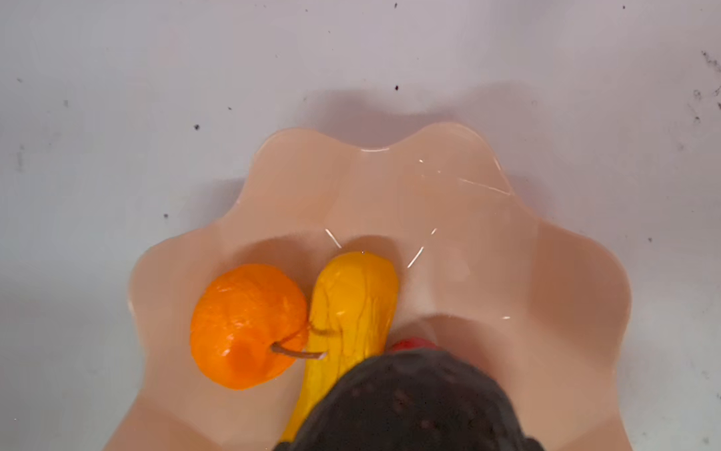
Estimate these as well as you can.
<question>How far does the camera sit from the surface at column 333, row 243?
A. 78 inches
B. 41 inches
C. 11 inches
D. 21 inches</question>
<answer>C.</answer>
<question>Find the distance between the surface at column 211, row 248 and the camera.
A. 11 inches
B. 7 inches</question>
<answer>A.</answer>
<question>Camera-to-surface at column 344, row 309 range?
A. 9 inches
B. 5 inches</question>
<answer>A.</answer>
